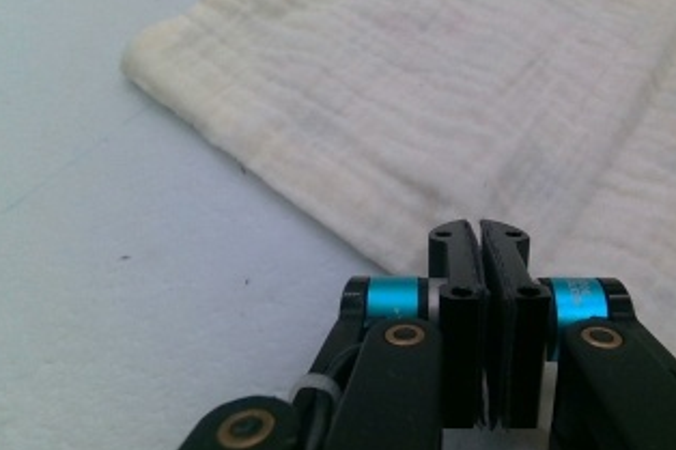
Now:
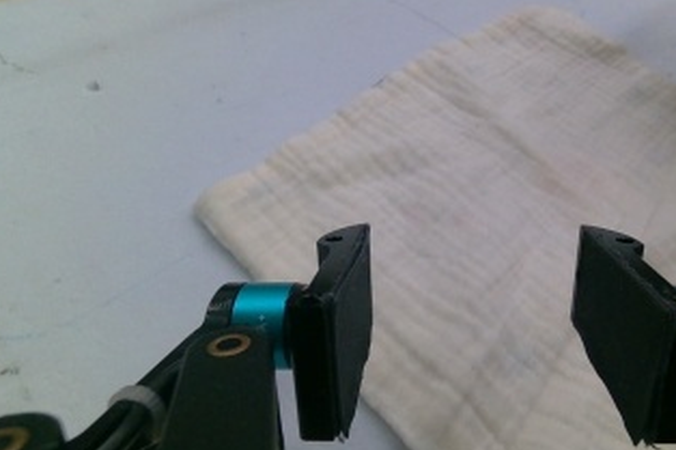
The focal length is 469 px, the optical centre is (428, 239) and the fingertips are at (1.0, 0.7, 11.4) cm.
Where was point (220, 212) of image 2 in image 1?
[150, 62]
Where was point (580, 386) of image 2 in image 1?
[643, 200]
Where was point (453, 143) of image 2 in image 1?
out of view
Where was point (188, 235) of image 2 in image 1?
[116, 97]
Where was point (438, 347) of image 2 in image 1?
[437, 167]
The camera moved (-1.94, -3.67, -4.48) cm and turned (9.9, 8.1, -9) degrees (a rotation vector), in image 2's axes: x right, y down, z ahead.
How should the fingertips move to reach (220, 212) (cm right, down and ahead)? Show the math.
In image 1: (150, 62)
Lens distortion: small
Corrected for the turn = (150, 62) rotated by (-9.9, -8.1, 9) degrees = (99, 91)
Disparity in x = 99 - 220 = -121 px
Pixels from centre = 99 - 428 = -329 px
Depth = (focal length * move right - pixels from centre * move ahead) / disparity = (469 * (-1.94) - (-329) * (-4.48)) / (-121) = (-909.86 - 1473.92) / (-121) = -2383.78 / (-121) = 19.7 cm
Right of the camera = (x - centre x) * depth / focal length = (220 - 428) * 19.7 / 469 = -8.7 cm
Down from the camera = (y - centre y) * depth / focal length = (212 - 239) * 19.7 / 469 = -1.1 cm
From the fingertips = (right, down, depth) - fingertips = (-8.7, -1.1, 19.7) - (1.0, 0.7, 11.4) = (-9.7, -1.8, 8.3) cm
Between the fingers? no
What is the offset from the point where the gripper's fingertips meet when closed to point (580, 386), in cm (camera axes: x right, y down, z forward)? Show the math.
In image 1: (643, 200)
Lens distortion: small
Corrected for the turn = (643, 200) rotated by (-9.9, -8.1, 9) degrees = (565, 309)
Disparity in y = 309 - 386 = -77 px
Pixels from centre = 309 - 239 = 70 px
Depth = (focal length * move down - pixels from centre * move ahead) / disparity = (469 * (-3.67) - 70 * (-4.48)) / (-77) = (-1721.23 - (-313.6)) / (-77) = -1407.63 / (-77) = 18.3 cm
Right of the camera = (x - centre x) * depth / focal length = (580 - 428) * 18.3 / 469 = 5.9 cm
Down from the camera = (y - centre y) * depth / focal length = (386 - 239) * 18.3 / 469 = 5.7 cm
From the fingertips = (right, down, depth) - fingertips = (5.9, 5.7, 18.3) - (1.0, 0.7, 11.4) = (4.9, 5.0, 6.9) cm
Between the fingers? no
